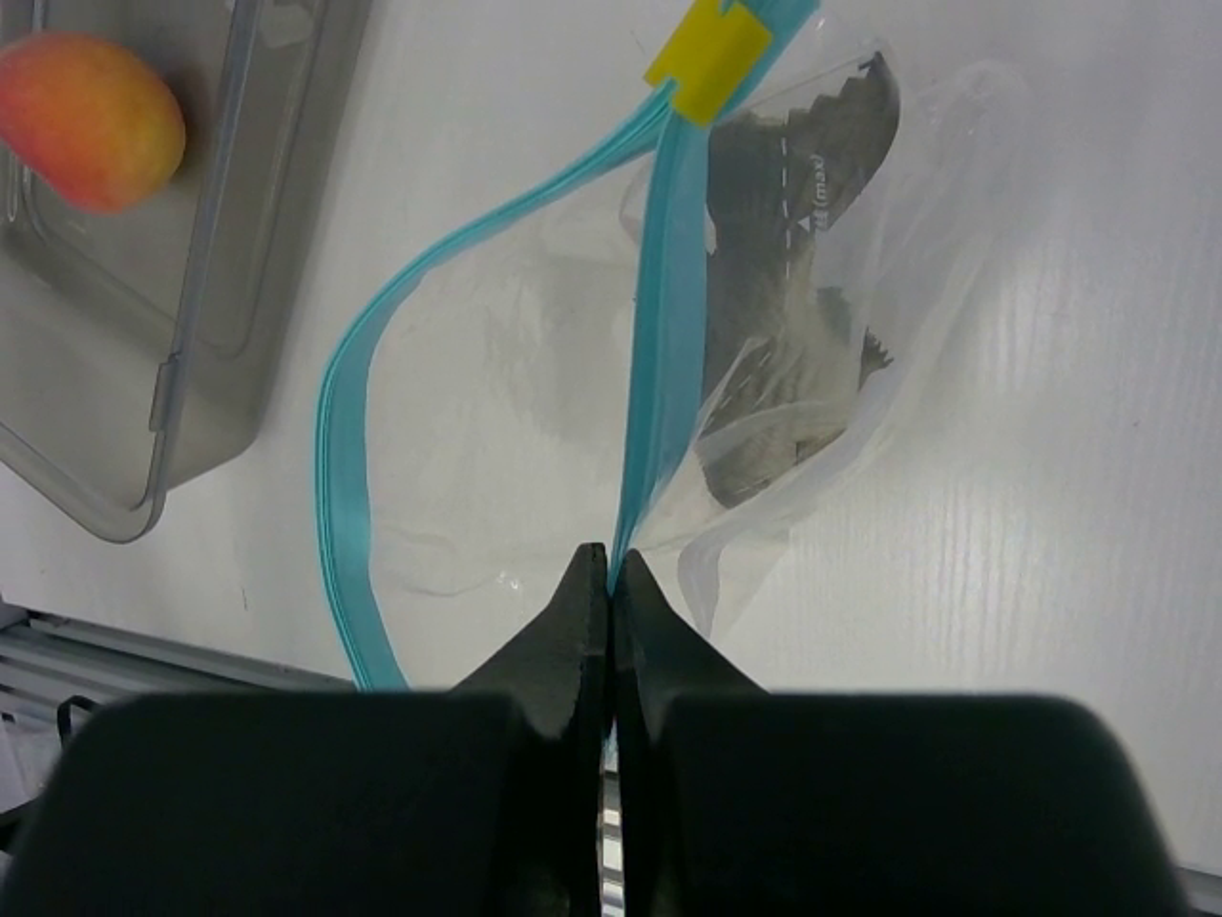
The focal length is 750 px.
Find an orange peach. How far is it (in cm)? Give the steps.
Position in the image: (90, 119)
Opposite edges: (35, 170), (135, 57)
Span in the image = √((135 − 35)² + (170 − 57)²) = 151 px
True span ≈ 6.9 cm
Distance = focal length × true span / span in the image = 750 × 6.9 / 151 = 34.3 cm
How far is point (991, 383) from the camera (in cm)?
26.9
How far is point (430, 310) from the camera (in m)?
0.351
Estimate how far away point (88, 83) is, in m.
0.328
